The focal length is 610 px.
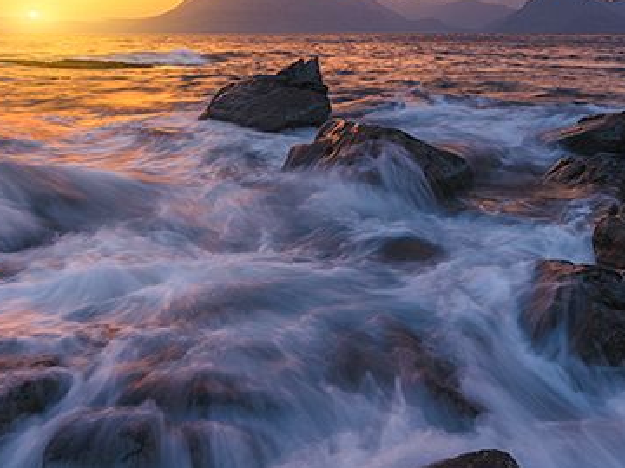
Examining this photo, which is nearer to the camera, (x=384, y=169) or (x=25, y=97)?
(x=384, y=169)

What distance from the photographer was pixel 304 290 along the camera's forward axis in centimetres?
706

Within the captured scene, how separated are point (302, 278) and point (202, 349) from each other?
1.98 m

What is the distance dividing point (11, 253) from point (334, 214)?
4.51 meters

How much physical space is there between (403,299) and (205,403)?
270 cm

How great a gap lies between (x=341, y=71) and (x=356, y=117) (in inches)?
672

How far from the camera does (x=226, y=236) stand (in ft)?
30.0

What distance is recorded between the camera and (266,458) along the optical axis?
4515 millimetres

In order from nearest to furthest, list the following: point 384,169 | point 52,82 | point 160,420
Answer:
1. point 160,420
2. point 384,169
3. point 52,82

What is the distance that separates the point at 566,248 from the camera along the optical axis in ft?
24.6

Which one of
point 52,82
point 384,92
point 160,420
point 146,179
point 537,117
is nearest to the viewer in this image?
point 160,420

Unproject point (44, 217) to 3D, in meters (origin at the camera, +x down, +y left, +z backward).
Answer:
(-0.33, 4.02, -9.69)

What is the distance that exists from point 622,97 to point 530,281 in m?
16.8

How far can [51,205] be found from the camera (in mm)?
10058

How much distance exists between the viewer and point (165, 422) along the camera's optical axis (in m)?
4.67

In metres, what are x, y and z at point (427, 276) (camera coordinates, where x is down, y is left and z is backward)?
(0.47, -1.42, -7.33)

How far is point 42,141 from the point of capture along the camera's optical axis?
16.6 m

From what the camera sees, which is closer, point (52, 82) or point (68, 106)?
point (68, 106)

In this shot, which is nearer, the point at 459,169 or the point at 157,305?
the point at 157,305

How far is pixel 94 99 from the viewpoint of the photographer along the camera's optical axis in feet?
82.4

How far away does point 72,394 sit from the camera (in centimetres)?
503

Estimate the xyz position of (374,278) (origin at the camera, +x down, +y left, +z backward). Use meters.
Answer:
(0.49, -0.78, -7.41)

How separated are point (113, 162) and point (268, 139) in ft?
12.3
